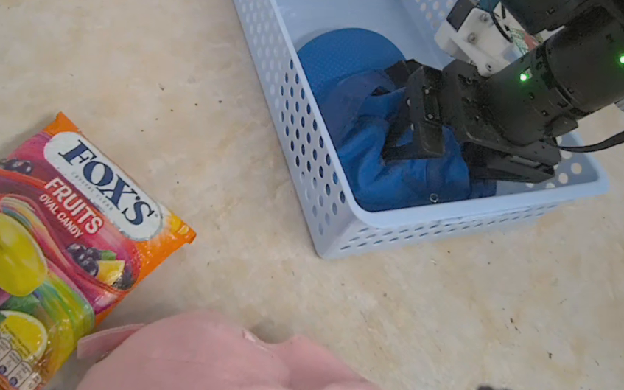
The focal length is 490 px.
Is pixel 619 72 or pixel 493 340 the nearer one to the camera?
pixel 619 72

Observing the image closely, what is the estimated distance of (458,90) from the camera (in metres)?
0.364

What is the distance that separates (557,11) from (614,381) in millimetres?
296

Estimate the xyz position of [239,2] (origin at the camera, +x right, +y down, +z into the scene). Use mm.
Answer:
(-71, -175, 459)

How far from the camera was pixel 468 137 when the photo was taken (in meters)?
0.355

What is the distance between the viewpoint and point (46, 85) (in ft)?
1.198

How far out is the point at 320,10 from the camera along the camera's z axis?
0.534 m

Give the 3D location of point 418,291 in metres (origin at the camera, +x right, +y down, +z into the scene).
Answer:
(0.080, 0.068, 0.412)

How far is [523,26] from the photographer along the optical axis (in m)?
0.319

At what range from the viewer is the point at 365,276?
399mm

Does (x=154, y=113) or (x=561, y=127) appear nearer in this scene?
(x=561, y=127)

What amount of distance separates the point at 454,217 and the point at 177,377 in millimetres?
212

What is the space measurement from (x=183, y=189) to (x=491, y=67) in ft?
0.800

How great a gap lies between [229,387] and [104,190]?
159 millimetres

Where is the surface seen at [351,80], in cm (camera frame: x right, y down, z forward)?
(3.3, -9.4, 42.7)

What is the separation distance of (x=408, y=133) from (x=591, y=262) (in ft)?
0.817

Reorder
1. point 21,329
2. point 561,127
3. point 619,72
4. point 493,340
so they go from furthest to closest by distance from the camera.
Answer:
point 493,340, point 561,127, point 619,72, point 21,329

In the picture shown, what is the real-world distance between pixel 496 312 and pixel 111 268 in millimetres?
303

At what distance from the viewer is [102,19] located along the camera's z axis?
416mm

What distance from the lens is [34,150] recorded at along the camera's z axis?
311mm

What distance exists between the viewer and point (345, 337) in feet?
1.211

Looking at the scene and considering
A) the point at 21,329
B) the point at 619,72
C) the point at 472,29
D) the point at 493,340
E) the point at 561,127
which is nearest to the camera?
the point at 21,329

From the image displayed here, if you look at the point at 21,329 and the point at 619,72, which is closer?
the point at 21,329
